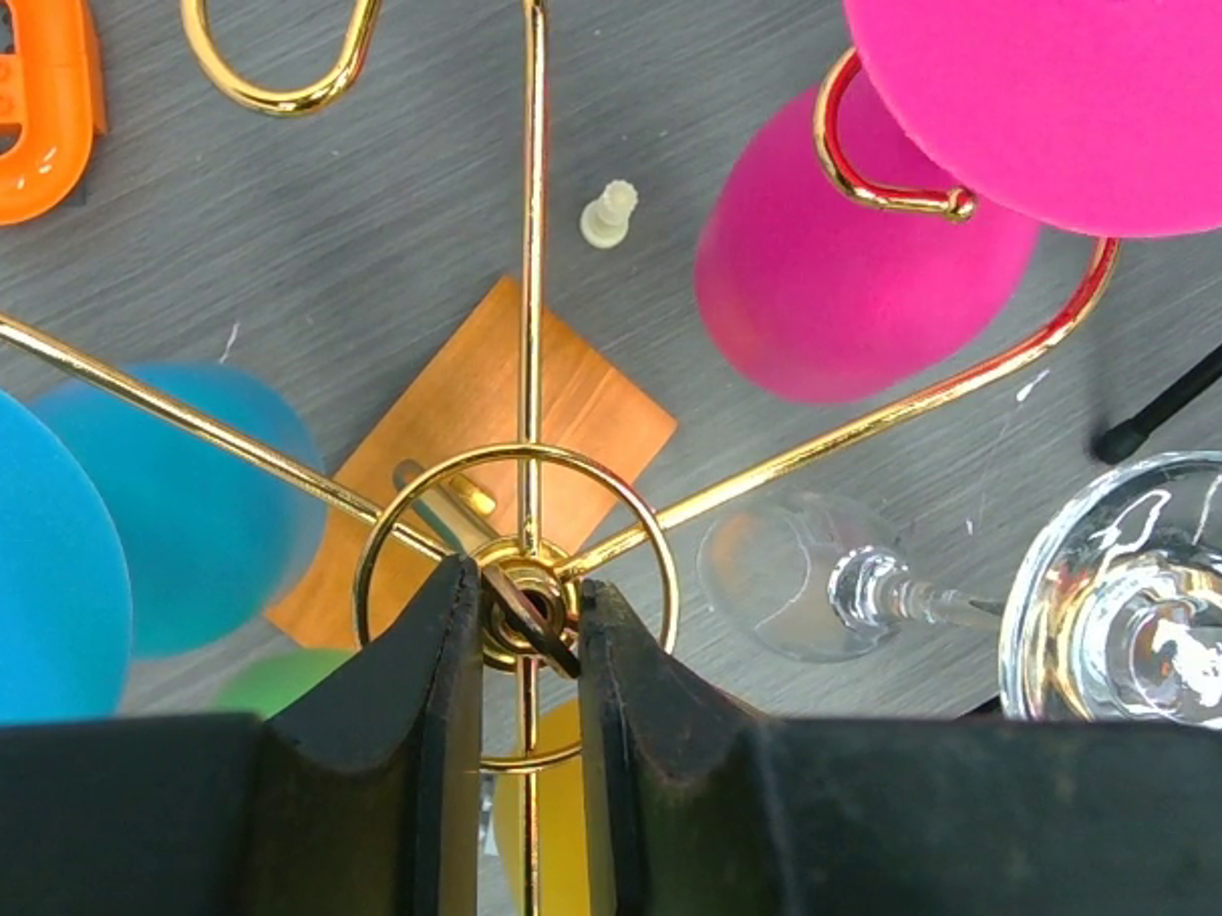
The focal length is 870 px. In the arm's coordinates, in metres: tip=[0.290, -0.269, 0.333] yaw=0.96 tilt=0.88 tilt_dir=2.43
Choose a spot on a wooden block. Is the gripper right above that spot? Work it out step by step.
Wooden block: pixel (451, 413)
Going straight down, the gripper lands at: (535, 590)
Error right in the picture ≈ -0.013 m
Error up in the picture ≈ 0.057 m
Picture right, in the arm's axes = (cos(yaw), sin(yaw)) = (cos(0.96), sin(0.96)) = (0.574, 0.819)
Picture up, in the arm's axes = (-sin(yaw), cos(yaw)) = (-0.819, 0.574)
Move = error right × picture right + error up × picture up = -0.013 × (0.574, 0.819) + 0.057 × (-0.819, 0.574) = (-0.054, 0.022) m
New position = tip + move = (0.290, -0.269) + (-0.054, 0.022) = (0.236, -0.247) m
Length of the move = √((-0.054)² + 0.022²) = 0.058 m
Lined up (within 0.02 m)? 0.058 ≥ 0.02, so no
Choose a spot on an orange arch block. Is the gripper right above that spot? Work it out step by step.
Orange arch block: pixel (31, 91)
Going straight down, the gripper lands at: (535, 590)
Error right in the picture ≈ -0.213 m
Error up in the picture ≈ 0.208 m
Picture right, in the arm's axes = (cos(yaw), sin(yaw)) = (cos(0.96), sin(0.96)) = (0.574, 0.819)
Picture up, in the arm's axes = (-sin(yaw), cos(yaw)) = (-0.819, 0.574)
Move = error right × picture right + error up × picture up = -0.213 × (0.574, 0.819) + 0.208 × (-0.819, 0.574) = (-0.293, -0.055) m
New position = tip + move = (0.290, -0.269) + (-0.293, -0.055) = (-0.003, -0.324) m
Length of the move = √((-0.293)² + (-0.055)²) = 0.298 m
Lined up (within 0.02 m)? 0.298 ≥ 0.02, so no
